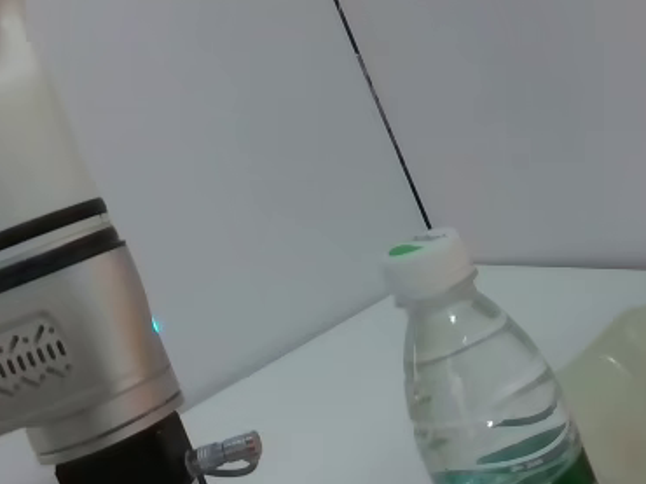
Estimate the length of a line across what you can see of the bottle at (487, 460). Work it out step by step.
Actual span ≈ 5.8 cm
Opposite edges: (433, 483), (575, 424)
Span in pixels = sqrt((575 - 433)^2 + (483 - 424)^2) = 154 px
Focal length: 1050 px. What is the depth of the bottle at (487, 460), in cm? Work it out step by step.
Distance from the camera = focal length * actual span / span in pixels = 1050 * 5.8 / 154 = 39.5 cm
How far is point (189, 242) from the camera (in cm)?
95.6
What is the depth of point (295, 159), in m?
1.002
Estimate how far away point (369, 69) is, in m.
1.024
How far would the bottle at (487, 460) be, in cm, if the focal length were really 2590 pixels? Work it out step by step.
Distance from the camera = focal length * actual span / span in pixels = 2590 * 5.8 / 154 = 97.5 cm
